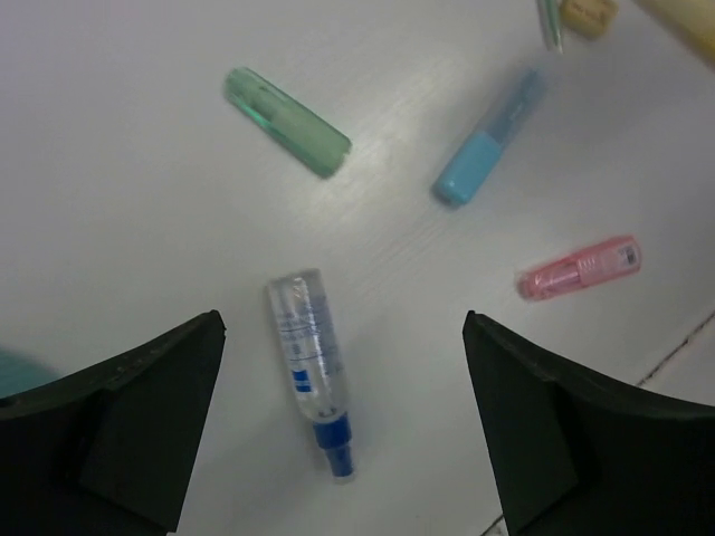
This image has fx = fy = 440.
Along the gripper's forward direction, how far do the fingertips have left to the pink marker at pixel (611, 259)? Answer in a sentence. The fingertips would draw even with the pink marker at pixel (611, 259) after a forward move of 115 mm.
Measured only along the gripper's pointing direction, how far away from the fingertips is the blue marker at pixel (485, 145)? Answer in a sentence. The approach depth from the fingertips to the blue marker at pixel (485, 145) is about 156 mm.
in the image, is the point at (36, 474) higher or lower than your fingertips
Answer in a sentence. The point at (36, 474) is lower in the image.
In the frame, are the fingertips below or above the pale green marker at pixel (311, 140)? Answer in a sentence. The fingertips appear below the pale green marker at pixel (311, 140) in the frame.
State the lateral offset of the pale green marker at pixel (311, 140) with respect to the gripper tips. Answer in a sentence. In the left-right direction, the pale green marker at pixel (311, 140) is displaced from the claw by 23 mm to the left.
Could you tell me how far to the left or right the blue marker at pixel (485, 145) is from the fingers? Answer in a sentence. The left-right offset of the blue marker at pixel (485, 145) with respect to the end effector is 87 mm to the right.
